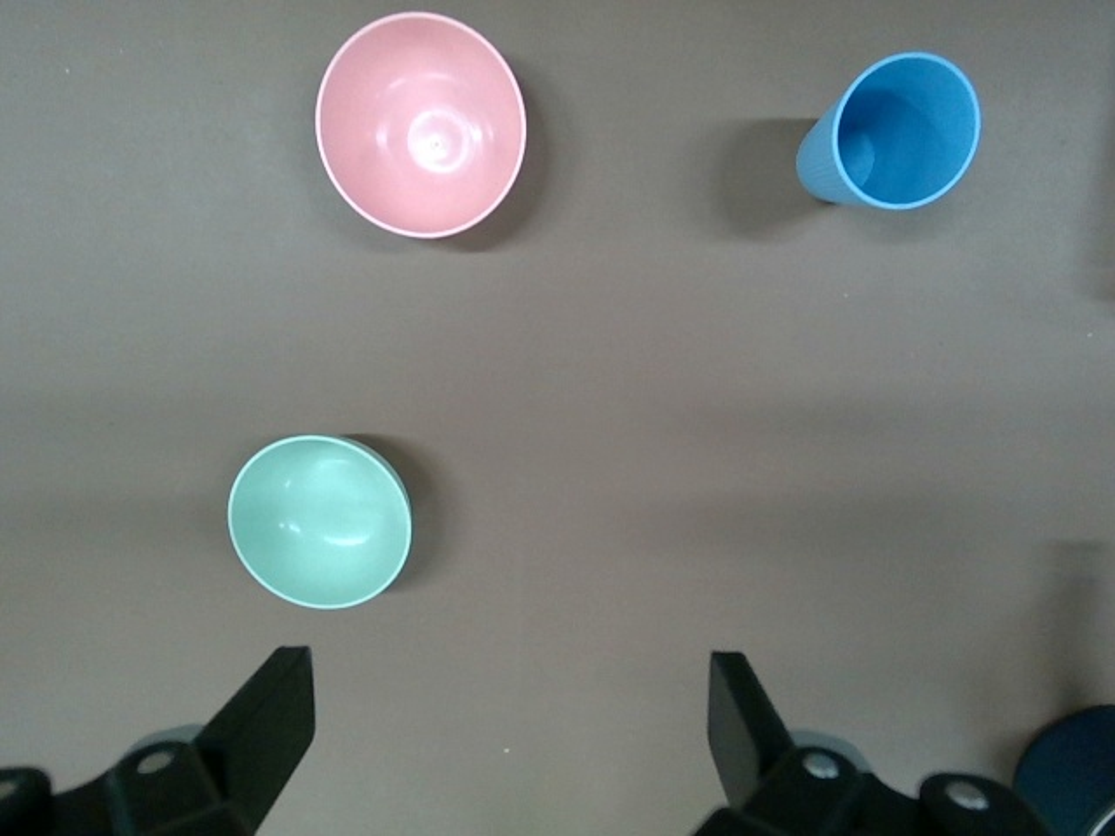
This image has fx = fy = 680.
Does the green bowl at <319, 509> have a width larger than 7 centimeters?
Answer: Yes
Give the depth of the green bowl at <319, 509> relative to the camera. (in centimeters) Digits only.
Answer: 54.0
